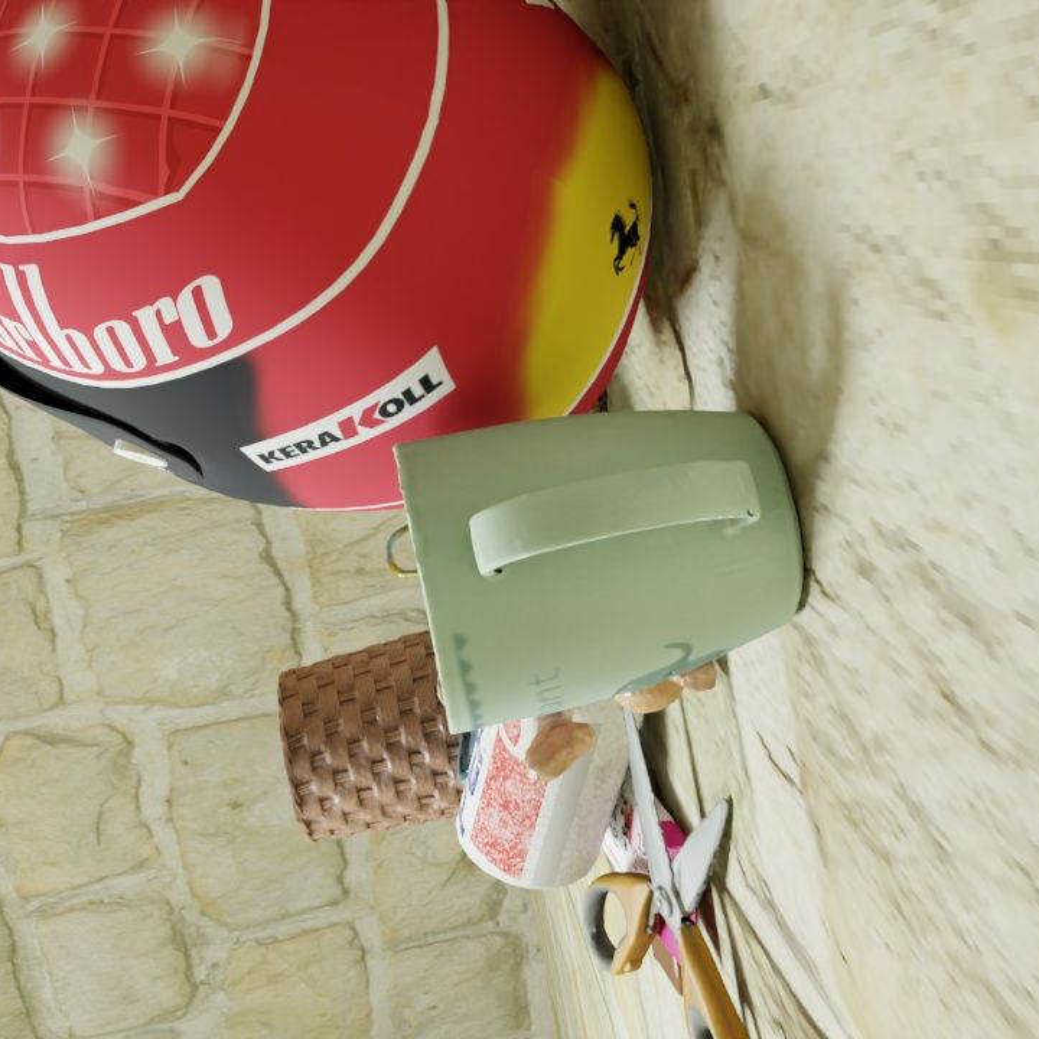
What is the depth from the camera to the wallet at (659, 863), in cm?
74.3
